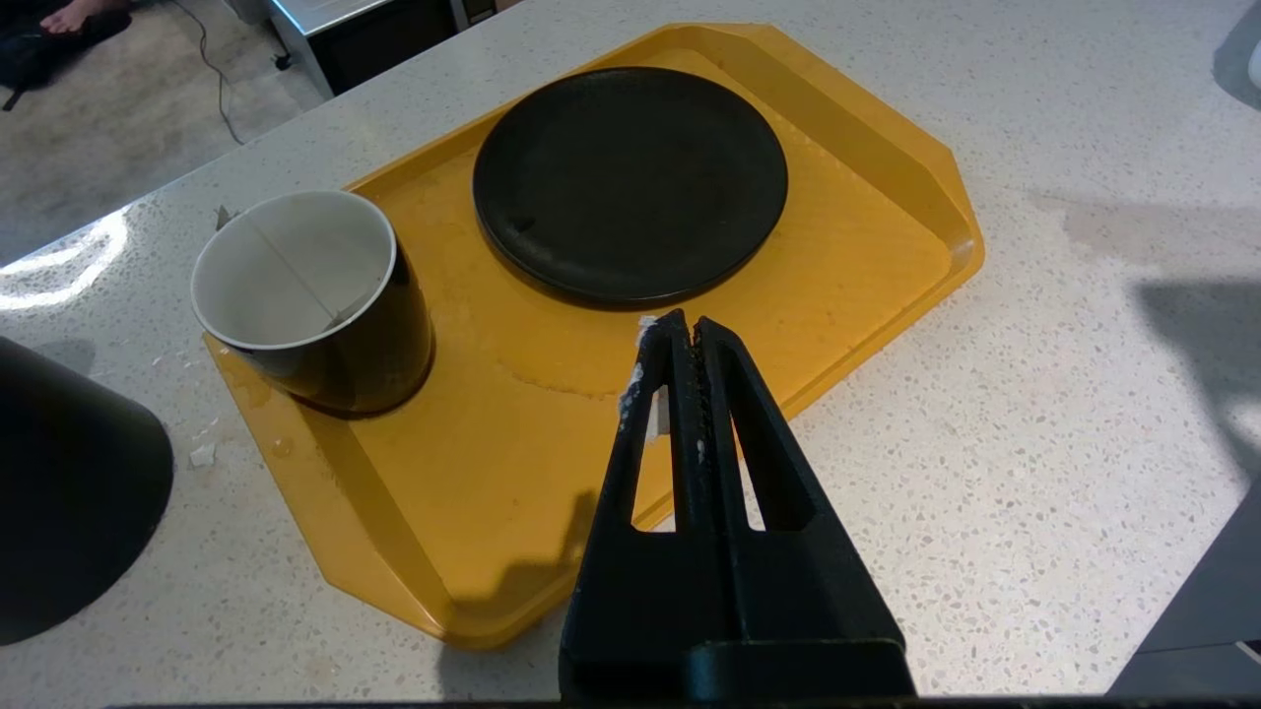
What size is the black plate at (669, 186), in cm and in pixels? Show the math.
Physical size ≈ 20.0 cm
Opposite edges: (473, 186), (786, 186)
Size in the image = 786 - 473 = 313 px
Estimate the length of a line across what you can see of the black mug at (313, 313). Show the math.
Physical size ≈ 11.3 cm
Opposite edges: (261, 203), (362, 414)
Size in the image = √((362 - 261)² + (414 - 203)²) = 234 px
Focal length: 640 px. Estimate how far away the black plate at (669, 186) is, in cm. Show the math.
Distance = focal length × physical size / size in the image = 640 × 20.0 / 313 = 40.9 cm
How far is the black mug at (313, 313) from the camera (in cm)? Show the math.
Distance = focal length × physical size / size in the image = 640 × 11.3 / 234 = 30.9 cm
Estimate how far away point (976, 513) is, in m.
0.32
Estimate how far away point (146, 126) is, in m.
1.61
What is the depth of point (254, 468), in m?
0.34
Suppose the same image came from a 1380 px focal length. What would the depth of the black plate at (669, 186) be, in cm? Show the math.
Distance = focal length × physical size / size in the image = 1380 × 20.0 / 313 = 88.2 cm
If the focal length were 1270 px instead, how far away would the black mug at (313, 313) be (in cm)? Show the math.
Distance = focal length × physical size / size in the image = 1270 × 11.3 / 234 = 61.3 cm
